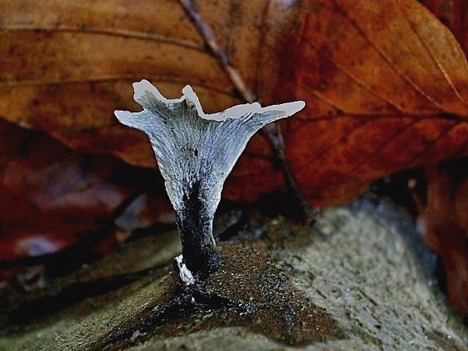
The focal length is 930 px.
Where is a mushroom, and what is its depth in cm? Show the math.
Pixel: (196, 160)
Edge pixels: (191, 88), (191, 283)
Span in the image = 283 − 88 = 195 px
True span ≈ 3.3 cm
Distance from the camera = focal length × true span ÷ span in the image = 930 × 3.3 ÷ 195 = 15.7 cm
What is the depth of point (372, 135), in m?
0.205
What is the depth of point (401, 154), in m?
0.207
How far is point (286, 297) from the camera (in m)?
0.152
